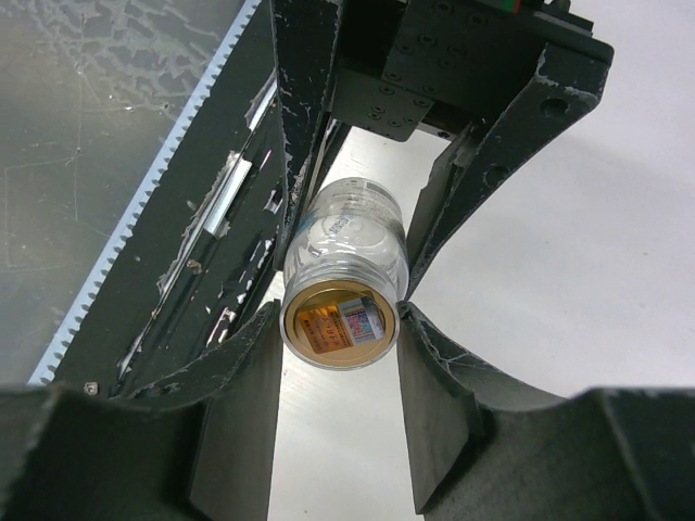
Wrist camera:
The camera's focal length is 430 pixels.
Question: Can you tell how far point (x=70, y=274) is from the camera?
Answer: About 0.351 m.

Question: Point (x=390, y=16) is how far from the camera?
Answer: About 0.137 m.

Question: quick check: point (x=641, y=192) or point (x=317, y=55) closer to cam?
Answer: Point (x=317, y=55).

